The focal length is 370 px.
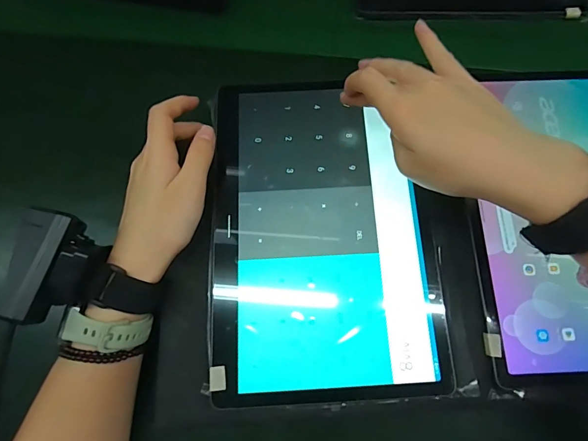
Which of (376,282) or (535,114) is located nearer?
(376,282)

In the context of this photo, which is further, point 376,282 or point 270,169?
point 270,169

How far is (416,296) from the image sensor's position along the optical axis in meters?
0.27

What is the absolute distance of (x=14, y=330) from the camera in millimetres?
236

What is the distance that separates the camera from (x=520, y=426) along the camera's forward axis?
28.3cm

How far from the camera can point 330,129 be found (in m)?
0.31

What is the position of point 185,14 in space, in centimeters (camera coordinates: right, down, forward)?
(-14.2, -27.2, 49.6)

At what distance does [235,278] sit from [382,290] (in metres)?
0.11

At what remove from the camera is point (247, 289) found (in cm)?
27.4

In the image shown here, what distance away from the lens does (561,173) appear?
0.606ft

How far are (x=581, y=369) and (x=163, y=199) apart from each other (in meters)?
0.31

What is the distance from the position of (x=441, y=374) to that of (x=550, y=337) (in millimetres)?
83

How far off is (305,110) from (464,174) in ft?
0.50

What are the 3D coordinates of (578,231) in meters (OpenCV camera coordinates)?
(0.145, 0.006, 0.182)

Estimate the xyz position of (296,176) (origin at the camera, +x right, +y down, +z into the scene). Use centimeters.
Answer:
(0.2, -3.5, 29.8)

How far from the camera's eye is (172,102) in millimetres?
291

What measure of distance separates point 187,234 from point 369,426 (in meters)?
0.21

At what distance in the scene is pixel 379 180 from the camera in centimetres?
29.3

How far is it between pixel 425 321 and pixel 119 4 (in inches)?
19.74

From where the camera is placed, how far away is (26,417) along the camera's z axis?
247 mm
